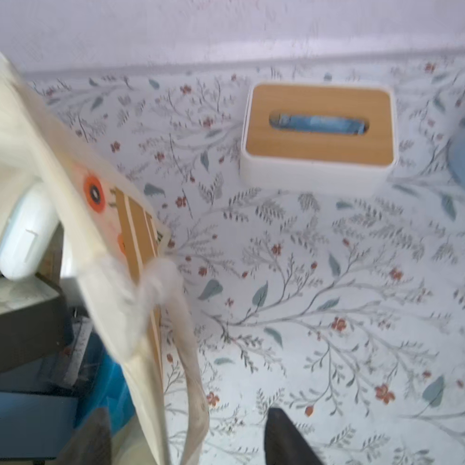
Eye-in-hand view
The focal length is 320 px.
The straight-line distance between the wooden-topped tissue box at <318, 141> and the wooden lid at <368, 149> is 5.6 cm.
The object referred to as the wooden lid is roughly 16.9 cm long.
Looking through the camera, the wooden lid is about 36.9 cm away.
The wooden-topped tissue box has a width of 17.8 cm.
